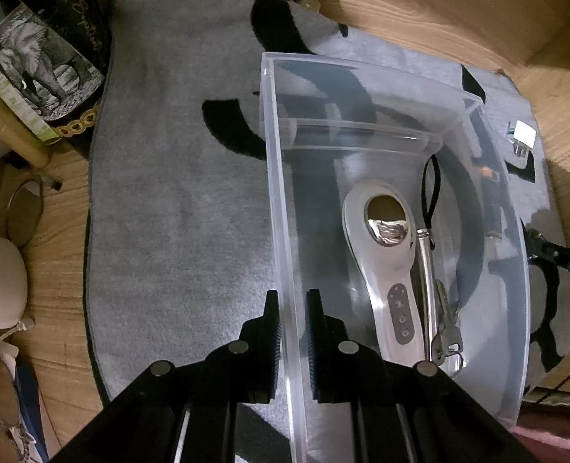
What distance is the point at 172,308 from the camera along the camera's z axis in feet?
0.485

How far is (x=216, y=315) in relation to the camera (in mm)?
150

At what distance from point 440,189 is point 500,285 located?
11.7 cm

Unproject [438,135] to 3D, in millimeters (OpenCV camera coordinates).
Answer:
(126, -80, 172)

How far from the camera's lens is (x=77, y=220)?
0.514 ft

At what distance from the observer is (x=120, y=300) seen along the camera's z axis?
0.144 m

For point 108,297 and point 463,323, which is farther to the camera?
point 463,323

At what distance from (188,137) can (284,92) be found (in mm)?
80

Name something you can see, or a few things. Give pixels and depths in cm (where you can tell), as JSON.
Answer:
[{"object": "black strap", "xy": [424, 197], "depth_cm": 18.4}, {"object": "clear plastic bin", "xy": [278, 198]}, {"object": "mat", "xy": [178, 215], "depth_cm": 16.1}, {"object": "wooden table", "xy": [439, 11]}, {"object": "round mirror", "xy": [25, 219]}]

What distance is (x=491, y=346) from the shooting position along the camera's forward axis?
0.163m

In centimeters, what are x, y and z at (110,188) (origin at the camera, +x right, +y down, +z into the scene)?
(-12.9, -3.2, 15.4)

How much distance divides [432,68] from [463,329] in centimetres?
28.4

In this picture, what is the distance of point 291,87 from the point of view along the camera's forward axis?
0.133 m

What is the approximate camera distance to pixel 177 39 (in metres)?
0.132

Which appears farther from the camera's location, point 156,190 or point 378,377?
point 156,190

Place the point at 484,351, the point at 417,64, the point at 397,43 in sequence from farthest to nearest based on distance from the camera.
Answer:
1. the point at 397,43
2. the point at 417,64
3. the point at 484,351

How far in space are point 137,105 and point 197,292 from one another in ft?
0.447

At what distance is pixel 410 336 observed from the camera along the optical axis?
141 millimetres
